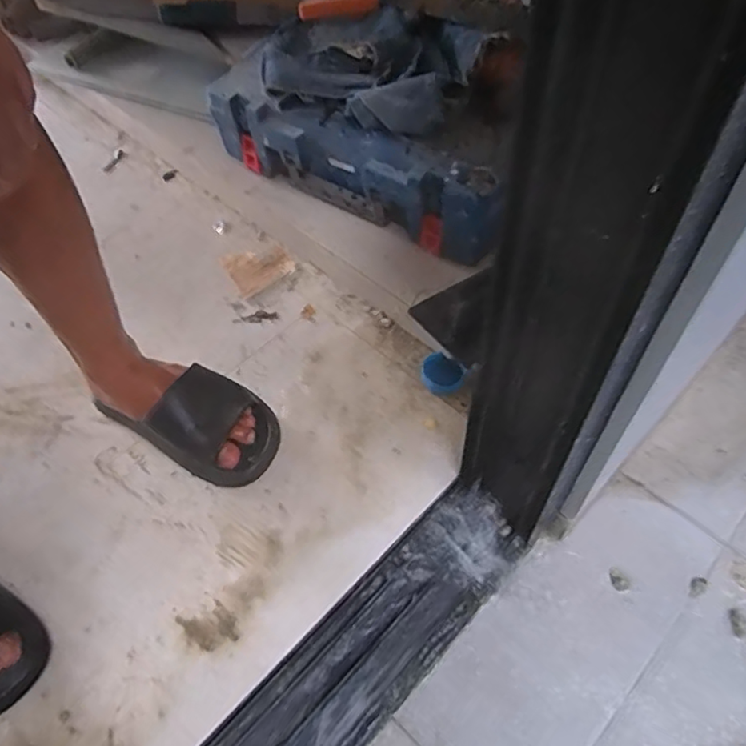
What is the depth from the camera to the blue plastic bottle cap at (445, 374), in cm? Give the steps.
Edge pixels: (420, 374), (465, 374)
Actual span parallel to the image plane ≈ 5.8 cm
Apparent span = 465 − 420 = 45 px
Focal length ≈ 580 px
Distance from the camera = focal length × actual span ÷ apparent span = 580 × 5.8 ÷ 45 = 74.8 cm
